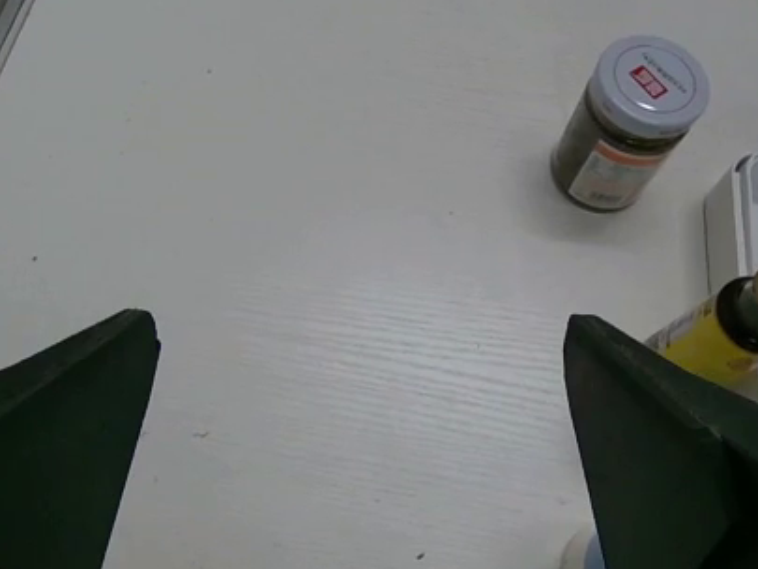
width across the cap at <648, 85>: 59 millimetres
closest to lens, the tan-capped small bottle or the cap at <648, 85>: the tan-capped small bottle
